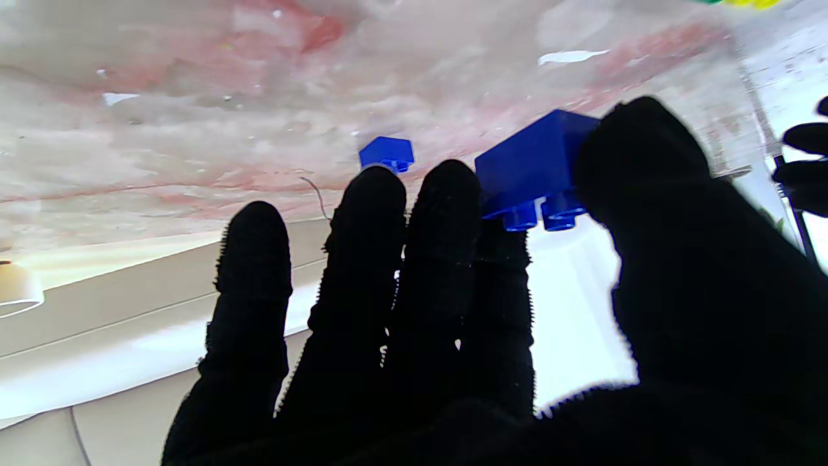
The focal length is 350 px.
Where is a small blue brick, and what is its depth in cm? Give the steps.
Position in the image: (389, 151)
Edges: (360, 150), (413, 158)
Span in the image = √((413 − 360)² + (158 − 150)²) = 54 px
Actual span ≈ 4.3 cm
Depth = focal length × actual span ÷ span in the image = 350 × 4.3 ÷ 54 = 27.9 cm
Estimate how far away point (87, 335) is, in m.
0.385
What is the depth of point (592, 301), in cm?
61.0
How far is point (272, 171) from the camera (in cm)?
29.5
